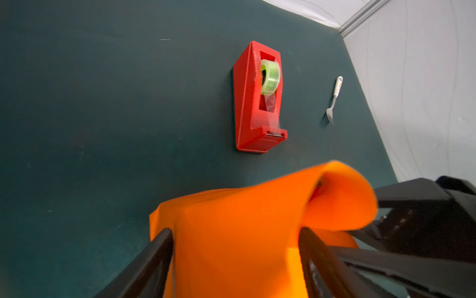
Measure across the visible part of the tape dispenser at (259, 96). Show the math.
True span: about 7.7 cm
Edges: (234, 97), (281, 96)
Apparent span = sqrt((281 - 234)^2 + (97 - 96)^2) = 47 px
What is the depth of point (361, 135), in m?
0.471
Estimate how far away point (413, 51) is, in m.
0.472
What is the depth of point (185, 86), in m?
0.256
